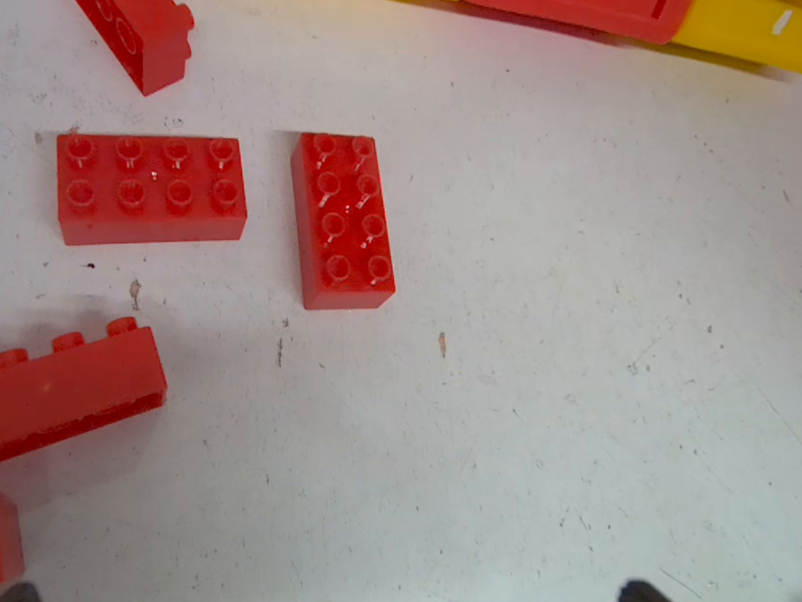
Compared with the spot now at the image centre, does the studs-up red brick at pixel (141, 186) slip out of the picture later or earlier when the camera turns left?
Later.

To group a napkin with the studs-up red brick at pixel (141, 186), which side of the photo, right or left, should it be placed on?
Left.

